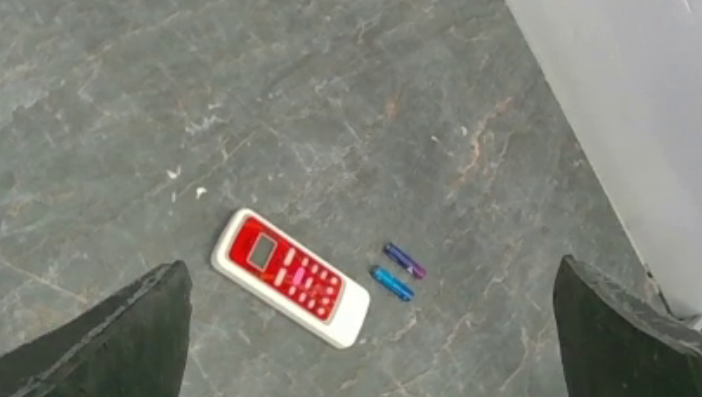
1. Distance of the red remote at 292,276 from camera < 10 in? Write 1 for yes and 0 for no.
0
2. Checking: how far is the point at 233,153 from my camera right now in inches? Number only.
24.0
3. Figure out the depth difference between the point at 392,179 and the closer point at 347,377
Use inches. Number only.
4.0
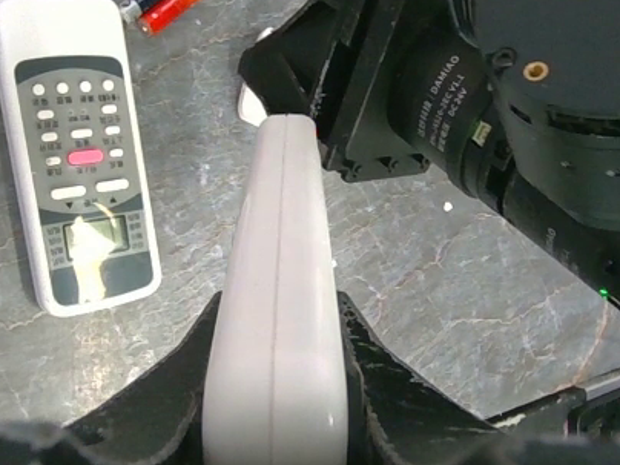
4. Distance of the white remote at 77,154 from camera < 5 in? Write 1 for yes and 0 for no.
0
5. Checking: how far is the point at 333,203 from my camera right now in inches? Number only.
14.7
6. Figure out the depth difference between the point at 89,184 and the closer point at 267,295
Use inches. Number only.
7.2
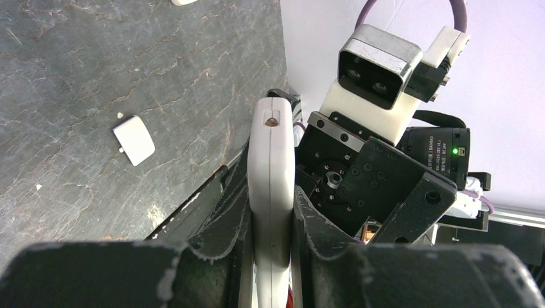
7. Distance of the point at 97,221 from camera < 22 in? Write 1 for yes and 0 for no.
1
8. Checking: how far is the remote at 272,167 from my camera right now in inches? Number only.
3.8
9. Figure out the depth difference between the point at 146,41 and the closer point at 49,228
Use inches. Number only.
2.7
